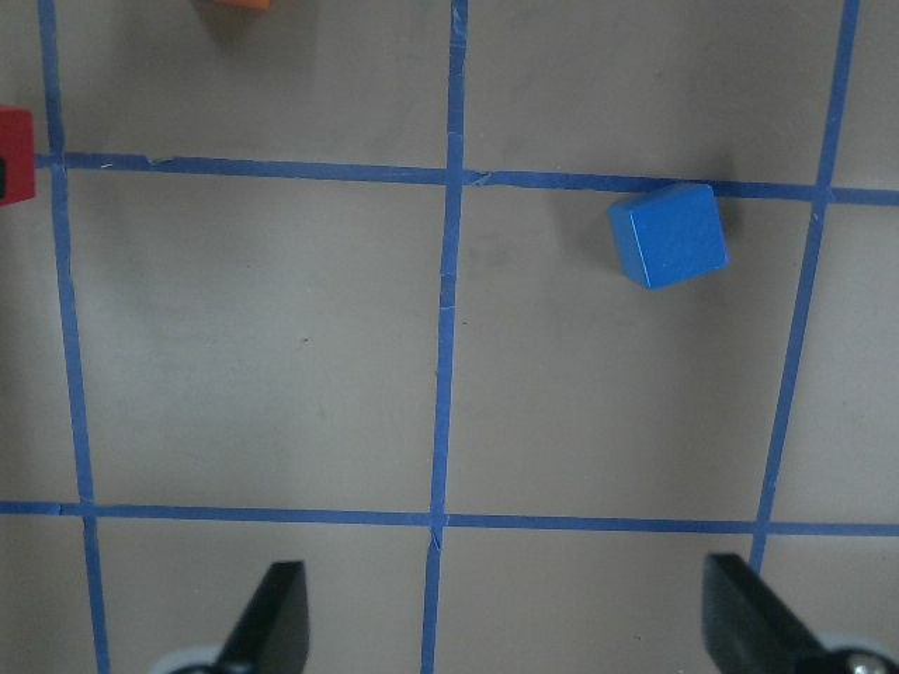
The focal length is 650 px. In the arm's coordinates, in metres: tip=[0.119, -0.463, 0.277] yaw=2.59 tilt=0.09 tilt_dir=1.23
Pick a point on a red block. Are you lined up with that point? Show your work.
Red block: pixel (17, 125)
Where the gripper would land: (463, 348)
Offset right in the image ≈ -0.234 m
Offset up in the image ≈ 0.139 m
Image right, in the arm's axes = (cos(yaw), sin(yaw)) = (cos(2.59), sin(2.59)) = (-0.852, 0.524)
Image up, in the arm's axes = (-sin(yaw), cos(yaw)) = (-0.524, -0.852)
Move = offset right × image right + offset up × image up = -0.234 × (-0.852, 0.524) + 0.139 × (-0.524, -0.852) = (0.127, -0.241) m
Target = tip + move = (0.119, -0.463) + (0.127, -0.241) = (0.246, -0.704) m
Distance to move = √(0.127² + (-0.241)²) = 0.272 m
Lined up (within 0.02 m)? 0.272 ≥ 0.02, so no
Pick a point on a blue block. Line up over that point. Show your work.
Blue block: pixel (669, 238)
Where the gripper would land: (463, 348)
Offset right in the image ≈ 0.118 m
Offset up in the image ≈ 0.074 m
Image right, in the arm's axes = (cos(yaw), sin(yaw)) = (cos(2.59), sin(2.59)) = (-0.852, 0.524)
Image up, in the arm's axes = (-sin(yaw), cos(yaw)) = (-0.524, -0.852)
Move = offset right × image right + offset up × image up = 0.118 × (-0.852, 0.524) + 0.074 × (-0.524, -0.852) = (-0.139, -0.001) m
Target = tip + move = (0.119, -0.463) + (-0.139, -0.001) = (-0.020, -0.464) m
Distance to move = √((-0.139)² + (-0.001)²) = 0.139 m
Lined up already (within 0.02 m)? 0.139 ≥ 0.02, so no
